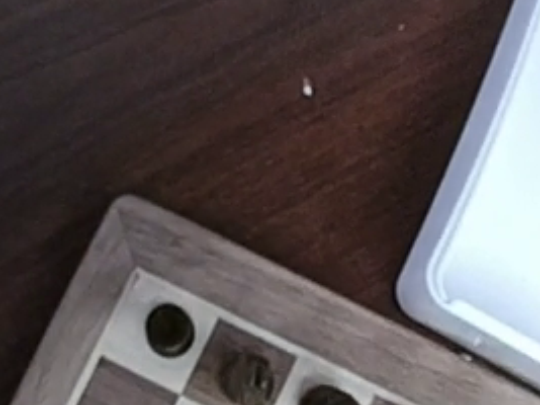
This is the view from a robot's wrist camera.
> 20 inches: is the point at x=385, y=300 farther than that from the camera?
nope
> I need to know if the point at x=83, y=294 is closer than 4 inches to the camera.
nope
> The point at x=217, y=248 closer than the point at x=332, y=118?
yep
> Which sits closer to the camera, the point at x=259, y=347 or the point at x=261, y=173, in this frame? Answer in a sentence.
The point at x=259, y=347 is closer.
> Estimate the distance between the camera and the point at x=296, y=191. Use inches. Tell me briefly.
10.7 inches.
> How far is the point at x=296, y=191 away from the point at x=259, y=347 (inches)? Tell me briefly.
approx 2.7 inches
